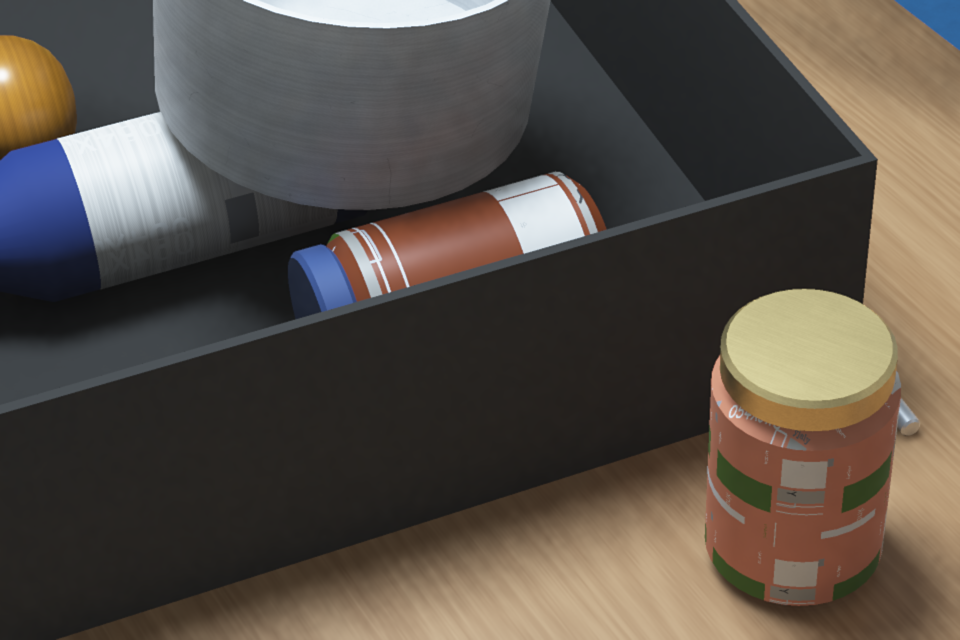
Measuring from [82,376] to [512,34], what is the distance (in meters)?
0.24

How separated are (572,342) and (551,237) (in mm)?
70

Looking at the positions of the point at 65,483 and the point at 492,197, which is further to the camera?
the point at 492,197

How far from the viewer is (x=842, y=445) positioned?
0.80 meters

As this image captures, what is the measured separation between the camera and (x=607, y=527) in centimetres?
89.8

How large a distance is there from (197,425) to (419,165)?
16.7 cm

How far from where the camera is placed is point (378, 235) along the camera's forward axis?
924 mm

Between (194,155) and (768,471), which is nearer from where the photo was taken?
(768,471)

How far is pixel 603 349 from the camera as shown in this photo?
0.88 m

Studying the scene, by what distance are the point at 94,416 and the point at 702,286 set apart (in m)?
0.24

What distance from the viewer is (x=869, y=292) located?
1.00 m

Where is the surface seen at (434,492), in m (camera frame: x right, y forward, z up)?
(-0.018, 0.895, -0.068)

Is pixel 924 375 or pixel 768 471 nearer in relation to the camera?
pixel 768 471

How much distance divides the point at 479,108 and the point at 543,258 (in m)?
0.11

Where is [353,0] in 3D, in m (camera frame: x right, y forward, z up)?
(-0.058, 1.040, 0.146)

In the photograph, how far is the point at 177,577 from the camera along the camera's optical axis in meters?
0.87

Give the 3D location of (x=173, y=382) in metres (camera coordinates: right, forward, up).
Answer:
(-0.109, 0.807, -0.022)

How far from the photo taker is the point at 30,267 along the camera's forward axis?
3.160ft

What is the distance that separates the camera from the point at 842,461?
807 mm

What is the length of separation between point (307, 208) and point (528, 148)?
0.13 m

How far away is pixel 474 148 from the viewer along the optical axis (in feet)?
3.10
